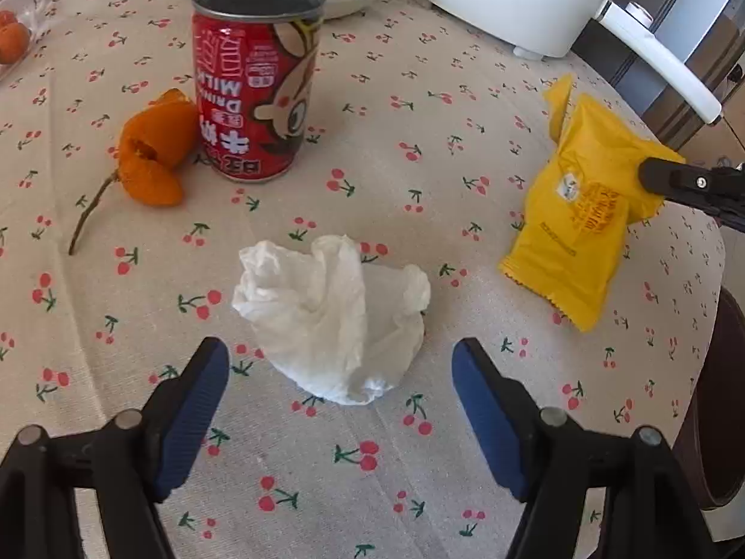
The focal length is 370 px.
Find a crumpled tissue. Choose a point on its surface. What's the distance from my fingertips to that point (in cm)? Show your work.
Where the fingertips would meet: at (338, 345), depth ≈ 13.1 cm
Crumpled tissue: at (332, 316), depth ≈ 12.9 cm
Forward = object depth - fingertip depth = 12.9 - 13.1 = -0.2 cm
Right of the fingertips ≈ -0.2 cm
Down from the fingertips ≈ -1.1 cm
Distance = √(forward² + right² + down²) = √((-0.2)² + (-0.2)² + (-1.1)²) = 1.1 cm
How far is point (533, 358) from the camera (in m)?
0.149
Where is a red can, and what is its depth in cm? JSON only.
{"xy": [256, 81], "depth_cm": 12.1}
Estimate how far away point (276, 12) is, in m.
0.110
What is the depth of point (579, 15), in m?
0.250
